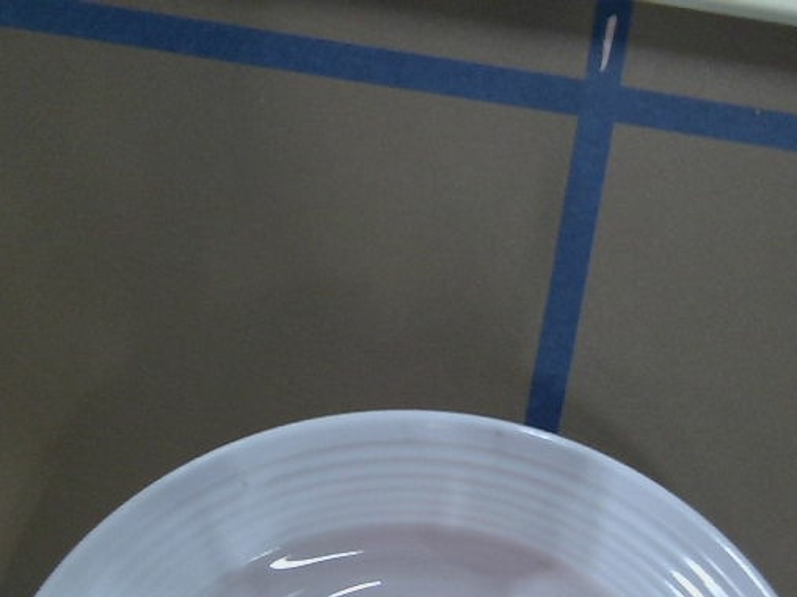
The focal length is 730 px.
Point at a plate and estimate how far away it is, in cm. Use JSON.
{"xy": [323, 536], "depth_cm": 18.1}
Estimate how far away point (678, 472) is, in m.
0.207
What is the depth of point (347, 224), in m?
0.205
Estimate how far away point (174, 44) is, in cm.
20.3
